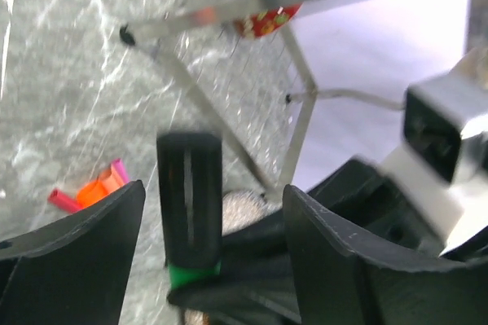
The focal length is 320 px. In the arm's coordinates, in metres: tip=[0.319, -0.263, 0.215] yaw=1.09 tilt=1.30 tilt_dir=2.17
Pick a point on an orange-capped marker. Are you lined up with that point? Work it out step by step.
Orange-capped marker: at (94, 191)
Going straight down, the gripper lands at: (3, 189)
Gap right in the picture ≈ 0.072 m
Gap up in the picture ≈ -0.001 m
Picture right, in the arm's axes = (cos(yaw), sin(yaw)) = (cos(1.09), sin(1.09)) = (0.462, 0.887)
Picture up, in the arm's axes = (-sin(yaw), cos(yaw)) = (-0.887, 0.462)
Move = gap right × picture right + gap up × picture up = 0.072 × (0.462, 0.887) + (-0.001) × (-0.887, 0.462) = (0.034, 0.063) m
Target = tip + move = (0.319, -0.263) + (0.034, 0.063) = (0.353, -0.200) m
Length of the move = √(0.034² + 0.063²) = 0.072 m
Lined up (within 0.02 m)? 0.072 ≥ 0.02, so no
